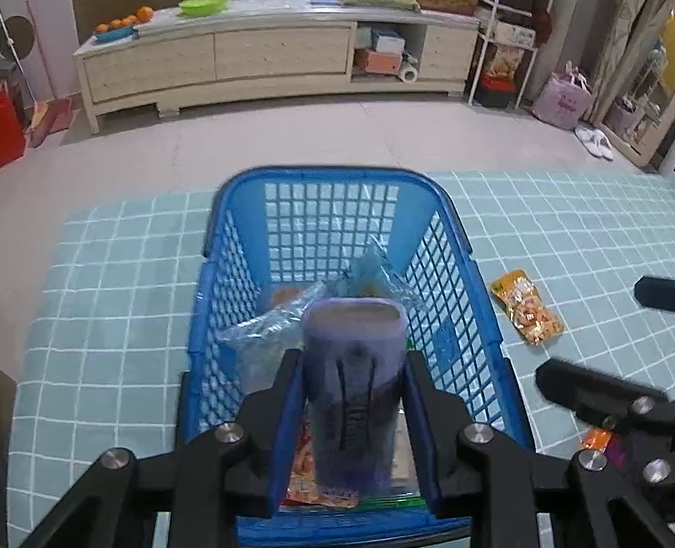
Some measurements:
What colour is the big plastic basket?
The basket is blue.
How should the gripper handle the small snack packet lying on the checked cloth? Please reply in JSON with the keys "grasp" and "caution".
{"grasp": "pinch the packet gently across its middle and lift it straight up", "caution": "avoid squeezing hard, since the packaging could burst or the contents could be crushed"}
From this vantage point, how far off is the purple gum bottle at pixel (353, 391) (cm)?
10.3cm
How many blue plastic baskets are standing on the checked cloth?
There is one blue plastic basket on the cloth.
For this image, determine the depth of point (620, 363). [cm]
33.7cm
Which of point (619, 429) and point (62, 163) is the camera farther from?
Point (62, 163)
